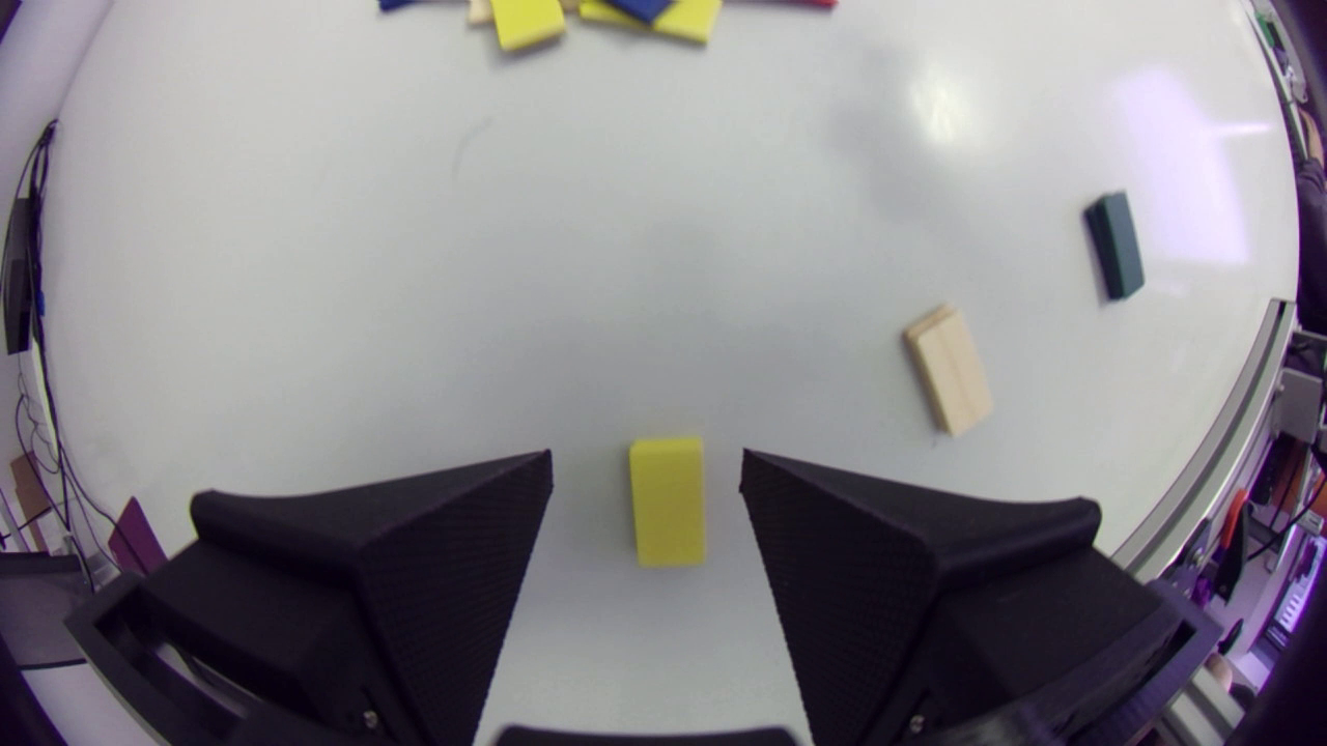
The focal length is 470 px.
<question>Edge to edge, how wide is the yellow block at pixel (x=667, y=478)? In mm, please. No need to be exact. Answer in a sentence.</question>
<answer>For the yellow block at pixel (x=667, y=478), the width is 21mm.</answer>
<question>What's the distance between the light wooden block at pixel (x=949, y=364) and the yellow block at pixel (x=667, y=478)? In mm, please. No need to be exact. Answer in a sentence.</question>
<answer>The estimated distance from the yellow block at pixel (x=667, y=478) to the light wooden block at pixel (x=949, y=364) is 95mm.</answer>
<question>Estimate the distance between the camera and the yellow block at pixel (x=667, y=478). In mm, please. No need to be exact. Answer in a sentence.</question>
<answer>The z-distance from the camera to the yellow block at pixel (x=667, y=478) is 134mm.</answer>
